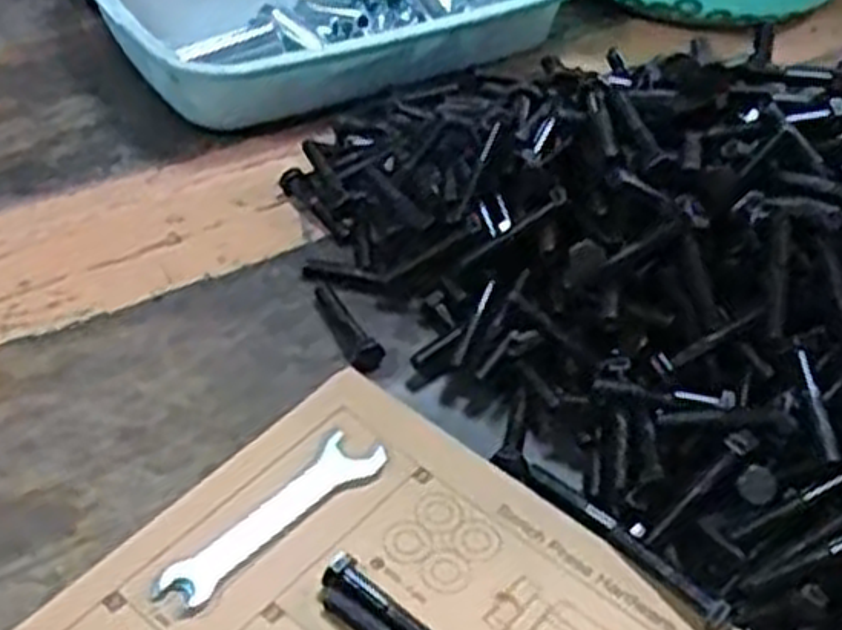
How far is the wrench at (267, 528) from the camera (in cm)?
45.9
